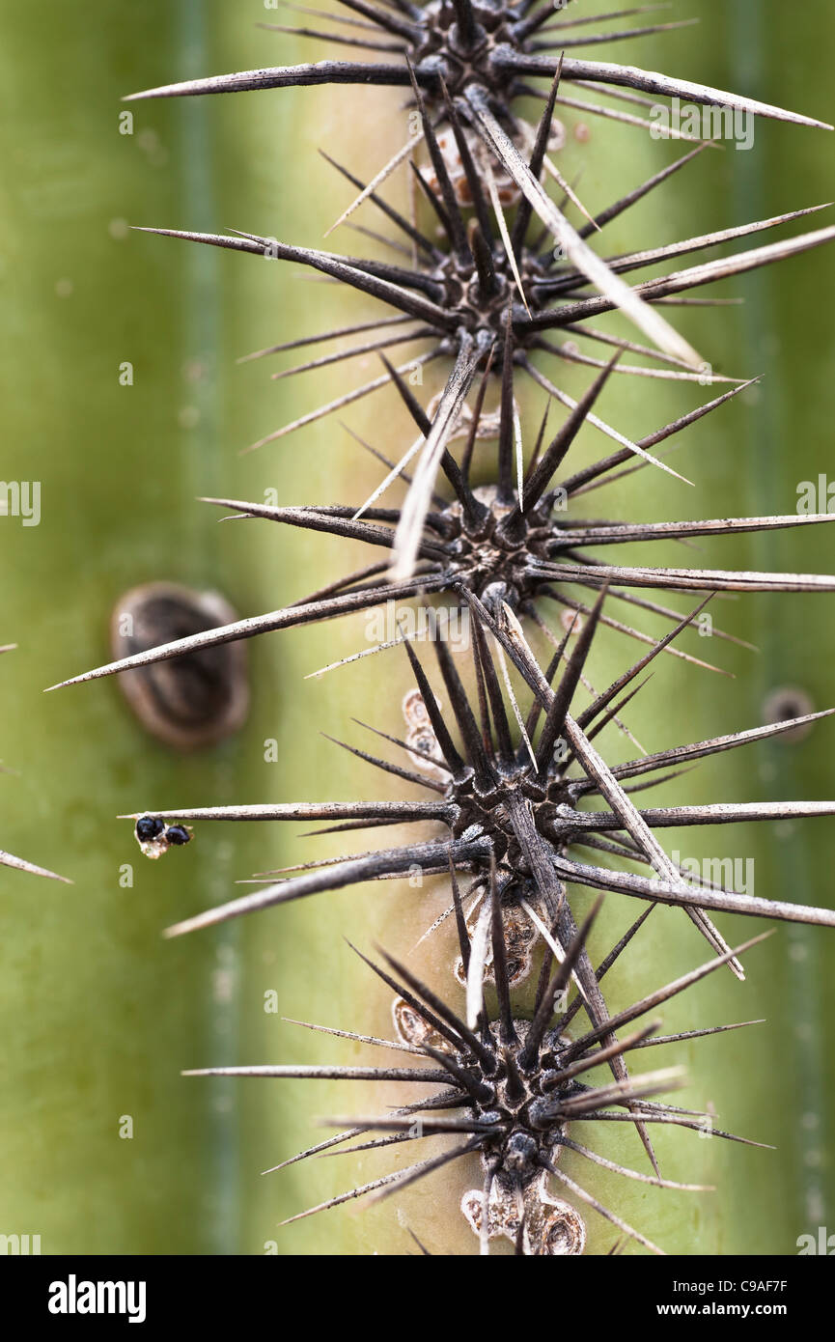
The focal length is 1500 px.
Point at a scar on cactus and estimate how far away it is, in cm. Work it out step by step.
Location: (188, 680)
Opposite edges: (147, 582), (213, 743)
Apparent size = √((213 − 147)² + (743 − 582)²) = 174 px
True size ≈ 1.7 cm
Distance = focal length × true size ÷ apparent size = 1500 × 1.7 ÷ 174 = 14.7 cm
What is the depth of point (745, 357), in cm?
15.3
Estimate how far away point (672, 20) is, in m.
0.143
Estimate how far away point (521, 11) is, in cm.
11.8
